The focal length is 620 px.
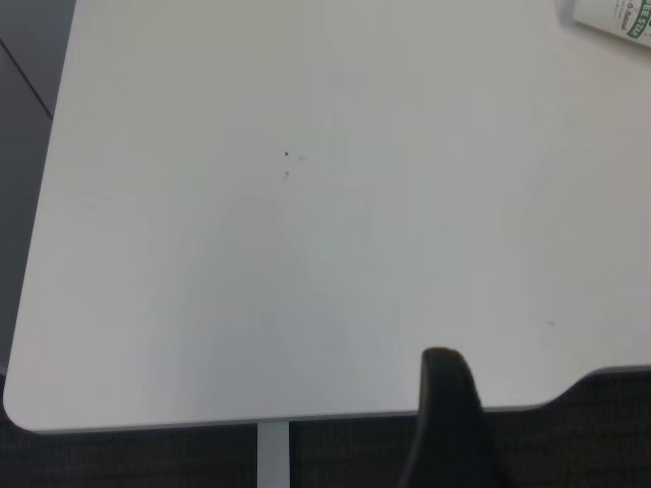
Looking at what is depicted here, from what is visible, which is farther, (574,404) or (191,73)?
(574,404)

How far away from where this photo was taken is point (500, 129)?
0.567 meters

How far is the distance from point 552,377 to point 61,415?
36.2cm

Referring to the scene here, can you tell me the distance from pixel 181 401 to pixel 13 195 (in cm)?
78.9

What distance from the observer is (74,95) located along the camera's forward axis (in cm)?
60.0

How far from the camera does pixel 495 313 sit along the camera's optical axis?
0.487 meters

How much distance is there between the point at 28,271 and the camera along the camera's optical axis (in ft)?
1.694

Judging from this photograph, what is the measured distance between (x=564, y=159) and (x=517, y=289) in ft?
0.448

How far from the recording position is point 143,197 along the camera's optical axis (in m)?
0.545

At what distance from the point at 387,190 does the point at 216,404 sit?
0.746ft

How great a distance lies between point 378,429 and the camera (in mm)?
1328

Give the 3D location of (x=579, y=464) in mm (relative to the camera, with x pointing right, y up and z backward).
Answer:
(500, -432, -1275)

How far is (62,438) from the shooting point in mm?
1344

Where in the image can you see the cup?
(615, 15)

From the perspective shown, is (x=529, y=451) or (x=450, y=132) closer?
(x=450, y=132)

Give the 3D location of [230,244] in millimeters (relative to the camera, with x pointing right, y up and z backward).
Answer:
(-86, 6, -522)

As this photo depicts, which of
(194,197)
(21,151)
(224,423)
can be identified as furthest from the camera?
(21,151)

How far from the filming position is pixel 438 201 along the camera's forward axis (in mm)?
535
